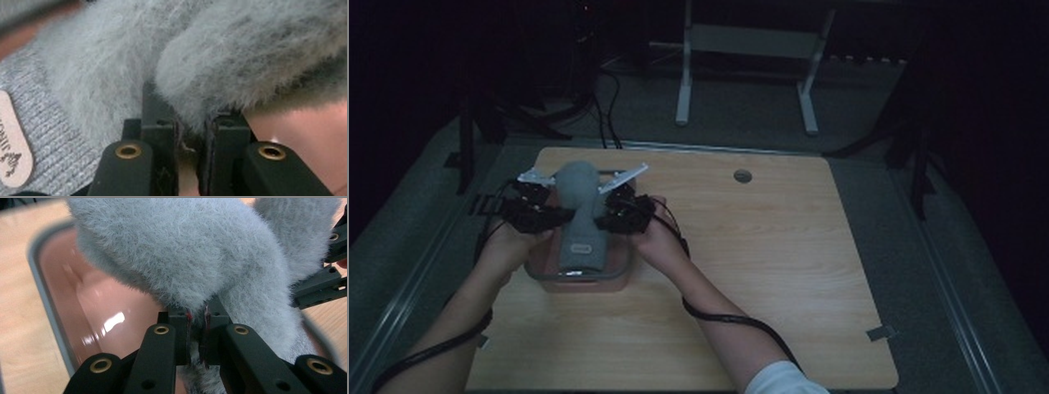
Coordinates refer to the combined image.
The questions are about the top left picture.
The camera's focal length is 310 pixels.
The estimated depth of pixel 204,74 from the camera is 8 centimeters.
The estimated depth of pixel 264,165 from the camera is 7 centimeters.
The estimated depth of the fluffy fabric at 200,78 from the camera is 8 centimeters.
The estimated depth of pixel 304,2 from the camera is 7 centimeters.
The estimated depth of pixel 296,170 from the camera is 7 centimeters.
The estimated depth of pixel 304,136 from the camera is 24 centimeters.
